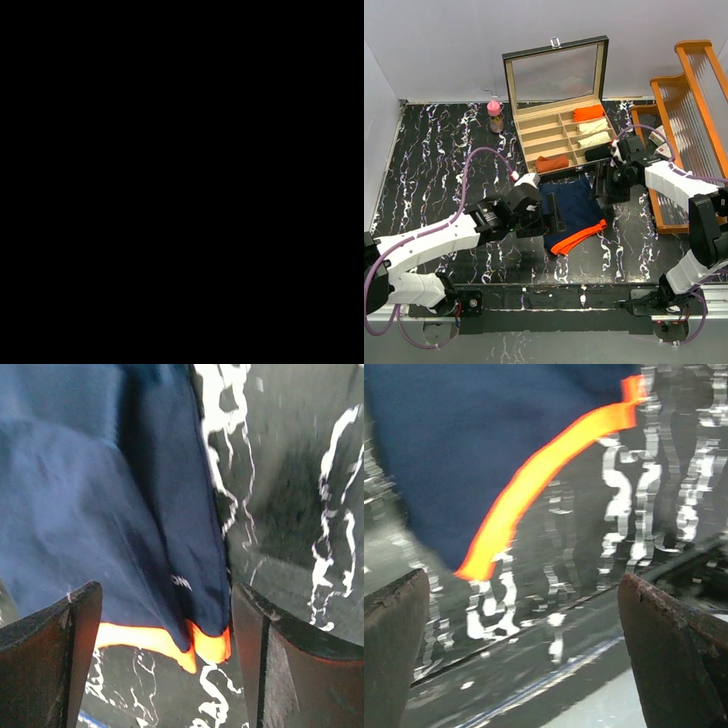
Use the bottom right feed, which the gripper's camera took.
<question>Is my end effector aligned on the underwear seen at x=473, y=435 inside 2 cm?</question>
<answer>no</answer>
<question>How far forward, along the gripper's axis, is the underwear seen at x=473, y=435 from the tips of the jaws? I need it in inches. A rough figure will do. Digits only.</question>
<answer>4</answer>
